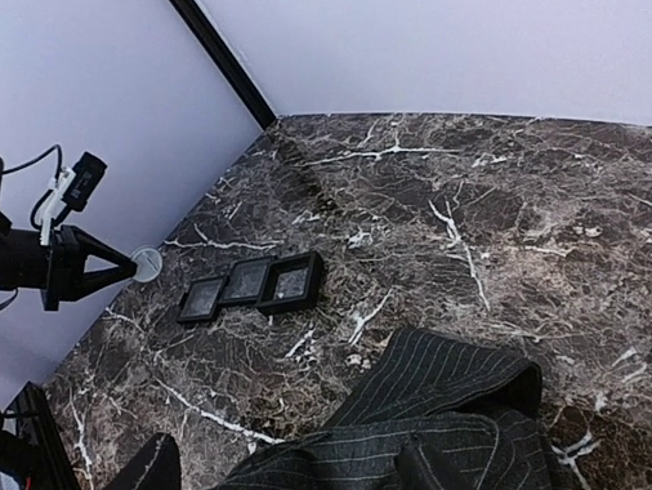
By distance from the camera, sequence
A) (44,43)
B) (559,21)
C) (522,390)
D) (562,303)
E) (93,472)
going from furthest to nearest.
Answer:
1. (44,43)
2. (93,472)
3. (559,21)
4. (562,303)
5. (522,390)

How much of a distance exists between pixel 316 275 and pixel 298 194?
18.7 cm

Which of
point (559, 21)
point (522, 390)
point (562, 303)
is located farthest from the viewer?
point (559, 21)

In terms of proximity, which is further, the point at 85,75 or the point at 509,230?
the point at 85,75

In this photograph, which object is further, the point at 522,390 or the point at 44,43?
the point at 44,43

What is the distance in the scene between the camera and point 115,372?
1.868 feet

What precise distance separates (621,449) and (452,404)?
0.442 ft

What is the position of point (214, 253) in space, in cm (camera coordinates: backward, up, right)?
(-65.0, -1.3, -16.7)

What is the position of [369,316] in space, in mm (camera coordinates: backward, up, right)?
(-433, -71, 43)

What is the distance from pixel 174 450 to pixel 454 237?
39.8 centimetres

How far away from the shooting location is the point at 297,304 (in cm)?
47.8

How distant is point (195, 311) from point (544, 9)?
0.56 m

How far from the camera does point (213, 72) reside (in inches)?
31.50

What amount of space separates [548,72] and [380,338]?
35.6 centimetres

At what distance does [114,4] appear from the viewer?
636mm

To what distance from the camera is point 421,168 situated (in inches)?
21.44

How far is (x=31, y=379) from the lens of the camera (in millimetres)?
659

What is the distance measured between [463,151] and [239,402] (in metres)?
0.40

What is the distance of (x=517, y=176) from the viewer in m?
0.46

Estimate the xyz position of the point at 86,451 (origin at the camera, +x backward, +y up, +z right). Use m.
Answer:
(-0.482, -0.279, -0.311)

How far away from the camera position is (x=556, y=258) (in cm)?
36.9

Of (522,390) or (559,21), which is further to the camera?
(559,21)

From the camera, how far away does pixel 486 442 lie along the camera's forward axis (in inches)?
7.69
